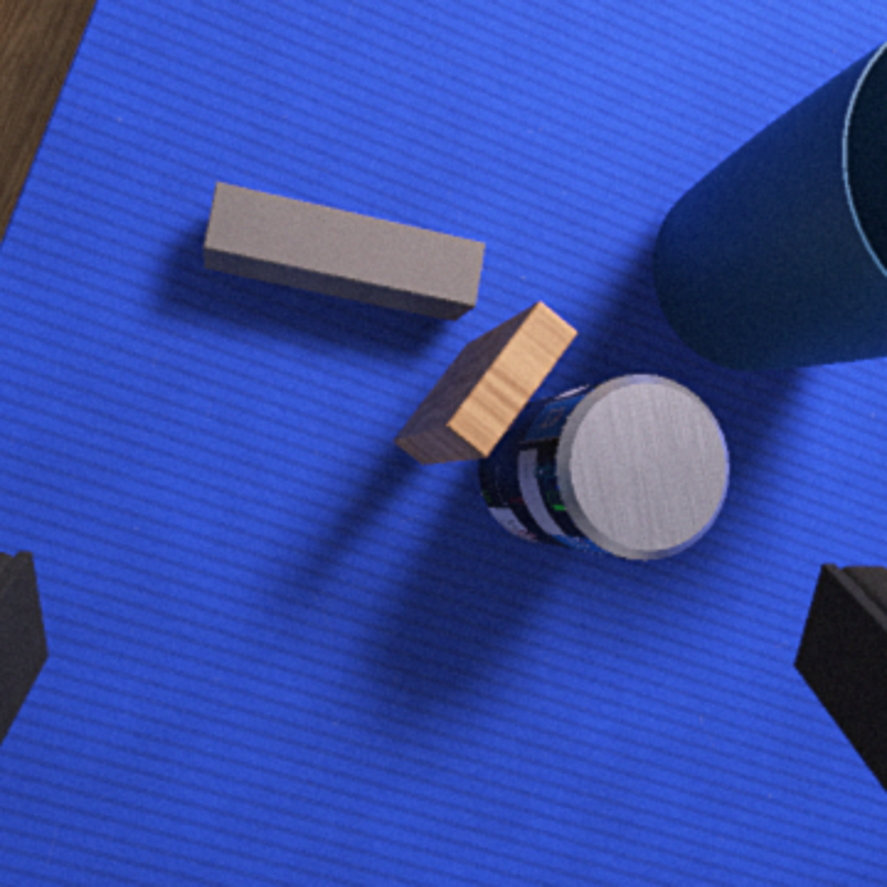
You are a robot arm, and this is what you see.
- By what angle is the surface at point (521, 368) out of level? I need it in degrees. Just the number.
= 0
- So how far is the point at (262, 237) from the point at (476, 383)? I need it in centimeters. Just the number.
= 12.7
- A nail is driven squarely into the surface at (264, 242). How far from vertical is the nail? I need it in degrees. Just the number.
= 0
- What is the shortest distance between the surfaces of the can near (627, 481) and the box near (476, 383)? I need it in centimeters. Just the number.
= 1.6
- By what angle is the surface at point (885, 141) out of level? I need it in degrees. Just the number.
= 87
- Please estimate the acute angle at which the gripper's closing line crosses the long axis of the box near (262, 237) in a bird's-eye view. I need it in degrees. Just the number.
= 9
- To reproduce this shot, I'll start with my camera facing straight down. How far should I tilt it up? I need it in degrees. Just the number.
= 15
